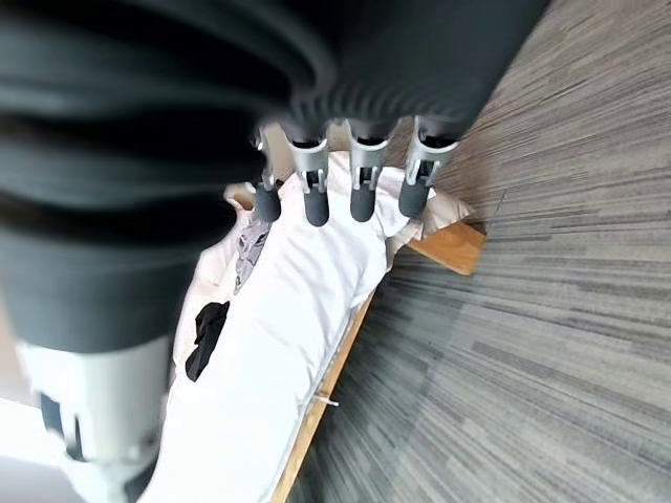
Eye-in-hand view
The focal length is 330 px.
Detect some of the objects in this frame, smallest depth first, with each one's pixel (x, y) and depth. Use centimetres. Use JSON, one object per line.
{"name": "white bed sheet", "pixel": [230, 434], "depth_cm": 78.8}
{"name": "wooden bed frame", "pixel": [457, 246], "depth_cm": 93.6}
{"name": "gray patterned cloth", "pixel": [250, 244], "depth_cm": 100.1}
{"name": "black cloth", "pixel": [212, 318], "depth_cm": 102.2}

